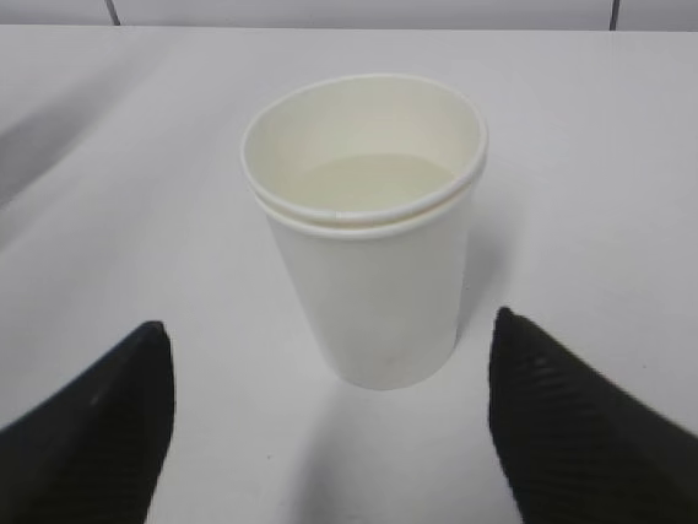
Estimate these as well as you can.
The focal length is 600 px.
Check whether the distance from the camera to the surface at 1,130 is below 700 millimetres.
Yes.
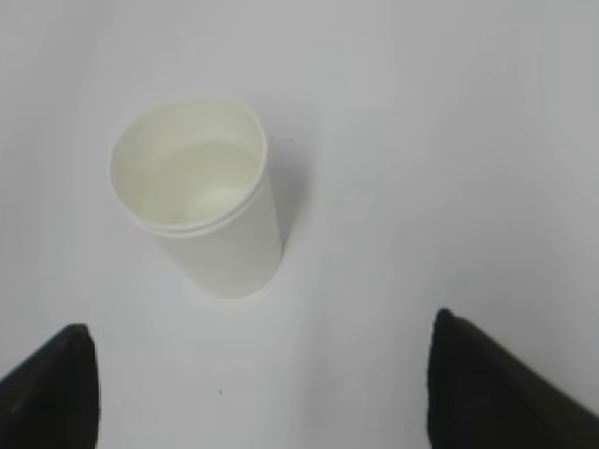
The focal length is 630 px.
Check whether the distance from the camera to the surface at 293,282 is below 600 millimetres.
Yes.
